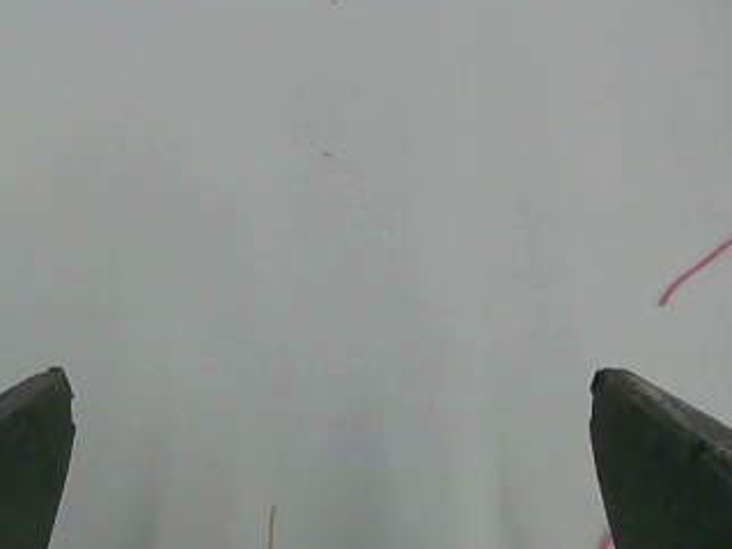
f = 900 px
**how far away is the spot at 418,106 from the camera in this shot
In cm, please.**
33.7 centimetres or so.

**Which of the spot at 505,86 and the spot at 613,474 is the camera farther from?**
It's the spot at 505,86.

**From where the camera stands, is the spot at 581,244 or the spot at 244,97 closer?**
That's the spot at 581,244.

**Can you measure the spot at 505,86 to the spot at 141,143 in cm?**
About 13.9 centimetres apart.

